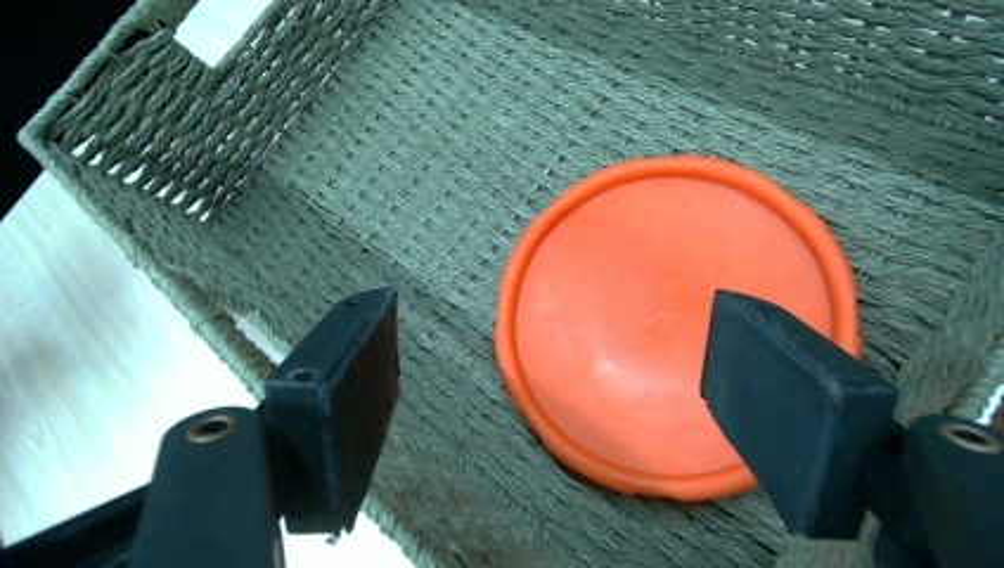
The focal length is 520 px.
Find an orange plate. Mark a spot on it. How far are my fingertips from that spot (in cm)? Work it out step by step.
Where the fingertips would meet: at (542, 314), depth ≈ 11.2 cm
Orange plate: at (676, 325), depth ≈ 22.1 cm
Forward = object depth - fingertip depth = 22.1 - 11.2 = 10.9 cm
Right of the fingertips ≈ 6.6 cm
Down from the fingertips ≈ 1.1 cm
Distance = √(forward² + right² + down²) = √(10.9² + 6.6² + 1.1²) = 12.8 cm
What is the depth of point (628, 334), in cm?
22.6
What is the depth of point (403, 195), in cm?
31.3
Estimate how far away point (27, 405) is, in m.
0.37
